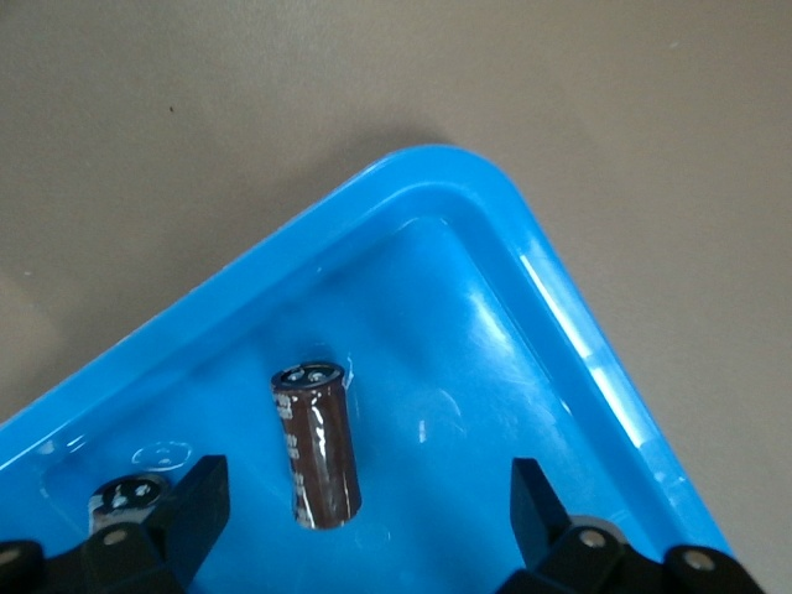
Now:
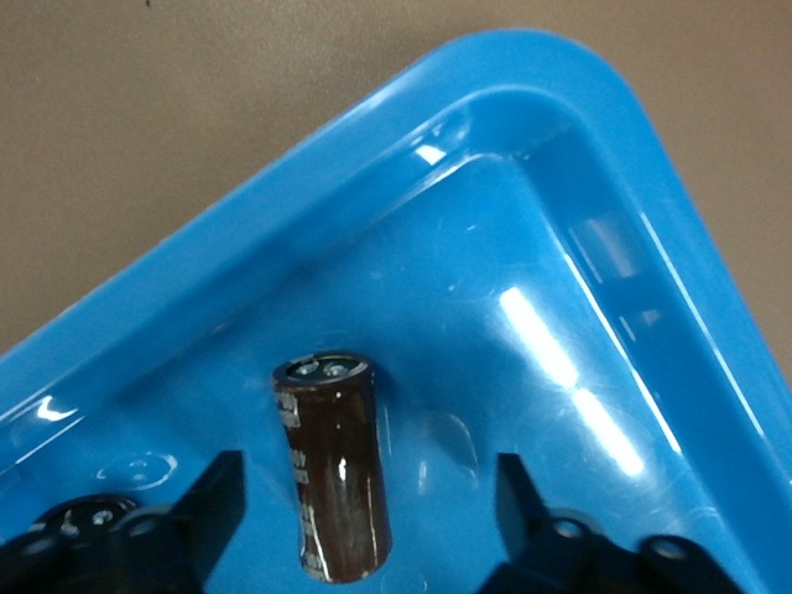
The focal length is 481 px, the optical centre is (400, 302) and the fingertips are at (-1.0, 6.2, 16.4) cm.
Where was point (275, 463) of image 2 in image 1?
[273, 445]
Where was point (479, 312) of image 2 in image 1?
[423, 329]
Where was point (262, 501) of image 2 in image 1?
[264, 474]
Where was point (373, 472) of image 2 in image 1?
[345, 449]
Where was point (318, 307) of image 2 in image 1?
[304, 326]
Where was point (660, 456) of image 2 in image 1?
[560, 432]
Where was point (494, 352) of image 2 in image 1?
[436, 358]
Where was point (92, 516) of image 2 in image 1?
[135, 489]
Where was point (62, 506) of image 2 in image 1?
[110, 483]
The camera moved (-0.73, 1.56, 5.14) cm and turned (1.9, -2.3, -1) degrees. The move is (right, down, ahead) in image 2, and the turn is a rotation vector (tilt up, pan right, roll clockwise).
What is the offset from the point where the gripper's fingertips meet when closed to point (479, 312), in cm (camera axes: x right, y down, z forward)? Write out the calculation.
Same point in image 1: (423, 329)
Lens distortion: small
Corrected for the turn = (423, 329) rotated by (-1.9, 2.3, 1) degrees = (442, 346)
Parallax in x = 442 - 479 = -37 px
Pixels from centre = 442 - 400 = 42 px
Depth = (focal length * move right - pixels from centre * move ahead) / parallax = (481 * (-0.73) - 42 * 5.14) / (-37) = (-351.13 - 215.88) / (-37) = -567.01 / (-37) = 15.3 cm
Right of the camera = (x - centre x) * depth / focal length = (479 - 400) * 15.3 / 481 = 2.5 cm
Down from the camera = (y - centre y) * depth / focal length = (312 - 302) * 15.3 / 481 = 0.3 cm
Offset = (right, down, depth) - fingertips = (2.5, 0.3, 15.3) - (-1.0, 6.2, 16.4) = (3.5, -5.9, -1.1) cm
Between the fingers? no
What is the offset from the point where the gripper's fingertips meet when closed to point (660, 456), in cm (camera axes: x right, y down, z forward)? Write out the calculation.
Same point in image 1: (560, 432)
Lens distortion: small
Corrected for the turn = (560, 432) rotated by (-1.9, 2.3, 1) degrees = (581, 454)
Parallax in x = 581 - 660 = -79 px
Pixels from centre = 581 - 400 = 181 px
Depth = (focal length * move right - pixels from centre * move ahead) / parallax = (481 * (-0.73) - 181 * 5.14) / (-79) = (-351.13 - 930.34) / (-79) = -1281.47 / (-79) = 16.2 cm
Right of the camera = (x - centre x) * depth / focal length = (660 - 400) * 16.2 / 481 = 8.8 cm
Down from the camera = (y - centre y) * depth / focal length = (456 - 302) * 16.2 / 481 = 5.2 cm
Offset = (right, down, depth) - fingertips = (8.8, 5.2, 16.2) - (-1.0, 6.2, 16.4) = (9.8, -1.0, -0.2) cm
Between the fingers? no
